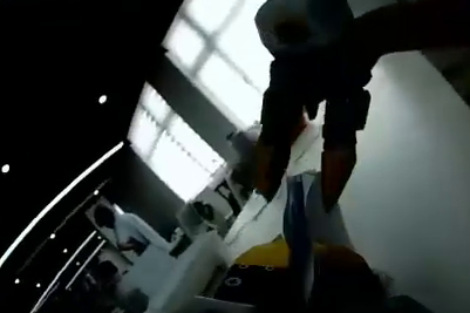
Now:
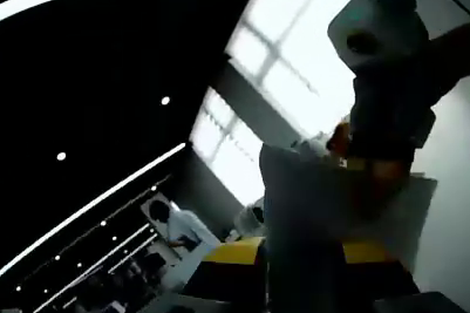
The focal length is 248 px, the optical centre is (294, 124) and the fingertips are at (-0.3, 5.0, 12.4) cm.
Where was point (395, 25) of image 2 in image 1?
[325, 11]
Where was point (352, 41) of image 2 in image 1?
[281, 29]
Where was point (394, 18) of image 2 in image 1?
[324, 4]
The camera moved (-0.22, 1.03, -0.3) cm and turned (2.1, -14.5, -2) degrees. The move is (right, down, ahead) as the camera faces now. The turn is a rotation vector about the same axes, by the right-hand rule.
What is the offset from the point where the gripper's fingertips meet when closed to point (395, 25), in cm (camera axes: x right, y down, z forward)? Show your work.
Same point in image 1: (325, 11)
Lens distortion: too large to triangulate
Depth by eye ~ 16.7 cm
Right of the camera ~ 7.7 cm
Down from the camera ~ -7.6 cm
Offset = (right, down, depth) - fingertips = (7.7, -7.6, 16.7) - (-0.3, 5.0, 12.4) = (8.0, -12.6, 4.3) cm
Between the fingers? no
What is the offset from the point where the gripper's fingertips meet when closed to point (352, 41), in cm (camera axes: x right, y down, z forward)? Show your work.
Same point in image 1: (281, 29)
Lens distortion: too large to triangulate
Depth by eye ~ 18.1 cm
Right of the camera ~ 4.5 cm
Down from the camera ~ -6.5 cm
Offset = (right, down, depth) - fingertips = (4.5, -6.5, 18.1) - (-0.3, 5.0, 12.4) = (4.8, -11.5, 5.7) cm
Between the fingers? no
